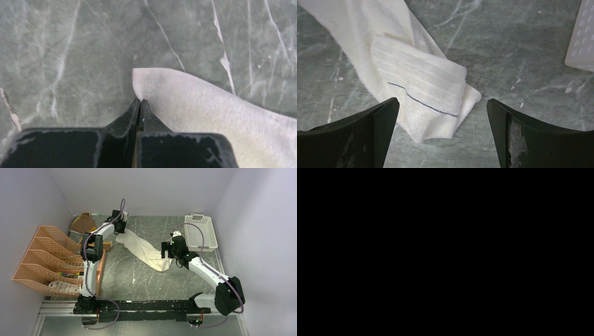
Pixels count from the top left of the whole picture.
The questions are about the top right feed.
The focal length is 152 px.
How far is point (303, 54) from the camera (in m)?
0.293
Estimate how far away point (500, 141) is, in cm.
10.9
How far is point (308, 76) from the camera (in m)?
0.292
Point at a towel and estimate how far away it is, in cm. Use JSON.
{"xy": [416, 82], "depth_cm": 22.0}
